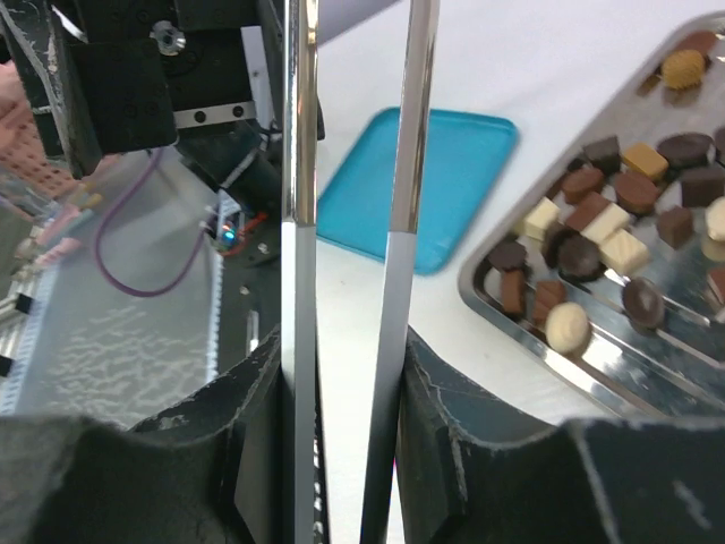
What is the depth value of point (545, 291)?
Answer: roughly 37.6 centimeters
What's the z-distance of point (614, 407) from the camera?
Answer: roughly 32.7 centimeters
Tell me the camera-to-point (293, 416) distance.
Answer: roughly 10.3 centimeters
